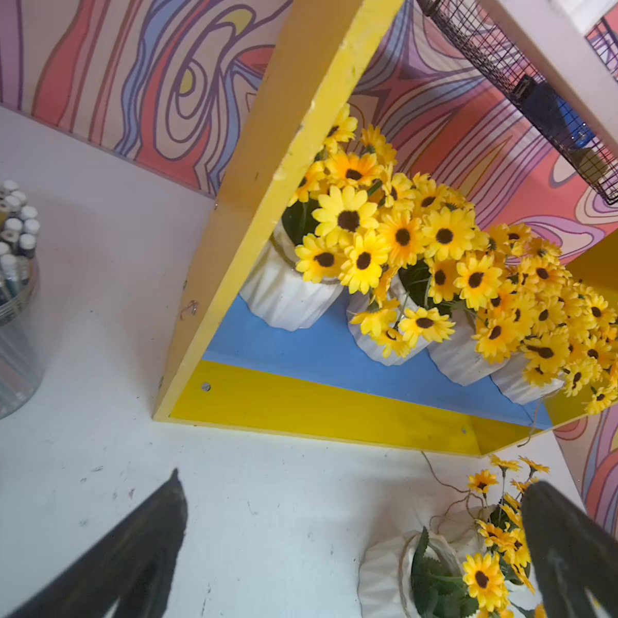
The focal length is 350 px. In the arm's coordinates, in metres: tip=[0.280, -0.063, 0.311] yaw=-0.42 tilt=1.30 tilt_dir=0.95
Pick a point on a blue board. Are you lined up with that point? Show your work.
Blue board: at (317, 355)
Spot straight below the gripper: (134, 605)
Error right in the image ≈ 0.067 m
Error up in the image ≈ 0.165 m
Image right, in the arm's axes = (cos(yaw), sin(yaw)) = (cos(-0.42), sin(-0.42)) = (0.913, -0.408)
Image up, in the arm's axes = (-sin(yaw), cos(yaw)) = (0.408, 0.913)
Move = error right × image right + error up × image up = 0.067 × (0.913, -0.408) + 0.165 × (0.408, 0.913) = (0.128, 0.123) m
Goal = tip + move = (0.280, -0.063) + (0.128, 0.123) = (0.408, 0.060) m
Distance to move = √(0.128² + 0.123²) = 0.178 m
Lined up (within 0.02 m)? 0.178 ≥ 0.02, so no
